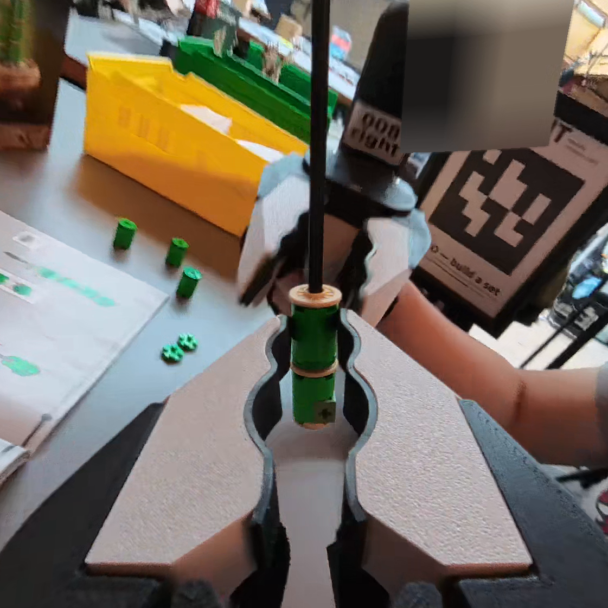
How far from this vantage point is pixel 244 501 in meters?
0.070

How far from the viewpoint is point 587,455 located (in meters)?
0.388

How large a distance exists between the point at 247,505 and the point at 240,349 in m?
0.049

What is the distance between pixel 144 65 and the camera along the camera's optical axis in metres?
0.609

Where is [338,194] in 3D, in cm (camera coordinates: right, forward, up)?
(2.0, 25.6, 6.0)

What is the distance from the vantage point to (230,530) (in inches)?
2.57

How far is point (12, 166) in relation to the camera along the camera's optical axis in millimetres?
446

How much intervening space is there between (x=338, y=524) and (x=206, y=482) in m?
0.232

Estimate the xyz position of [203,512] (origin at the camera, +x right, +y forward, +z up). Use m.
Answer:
(-0.016, 0.068, -0.034)

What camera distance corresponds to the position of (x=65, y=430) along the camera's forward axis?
241 millimetres

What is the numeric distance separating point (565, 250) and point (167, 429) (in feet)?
2.149

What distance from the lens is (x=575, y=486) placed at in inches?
15.36

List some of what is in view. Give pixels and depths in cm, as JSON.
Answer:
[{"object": "green stalk", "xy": [313, 368], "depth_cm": 14.7}, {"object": "rod", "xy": [320, 106], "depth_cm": 12.1}]

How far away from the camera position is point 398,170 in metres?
0.292
